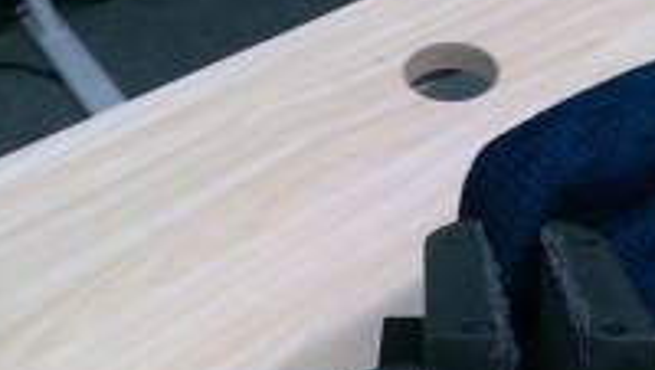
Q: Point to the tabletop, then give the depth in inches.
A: x=450, y=73, 15 in
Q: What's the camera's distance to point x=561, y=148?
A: 4 in
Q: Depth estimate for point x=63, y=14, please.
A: 68 in
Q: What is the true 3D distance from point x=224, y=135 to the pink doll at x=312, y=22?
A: No pink doll visible
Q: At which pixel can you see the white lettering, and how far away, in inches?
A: Not in this picture
